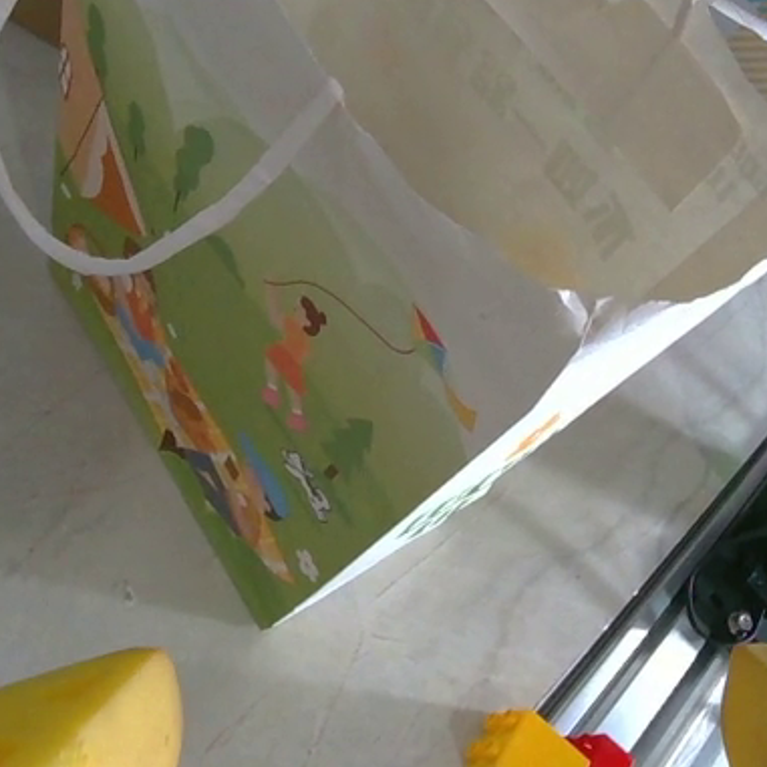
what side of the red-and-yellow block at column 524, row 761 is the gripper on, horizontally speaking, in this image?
left
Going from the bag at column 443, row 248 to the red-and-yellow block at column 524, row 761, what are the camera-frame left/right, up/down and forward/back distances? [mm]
right by 35, then down by 191, then forward by 186
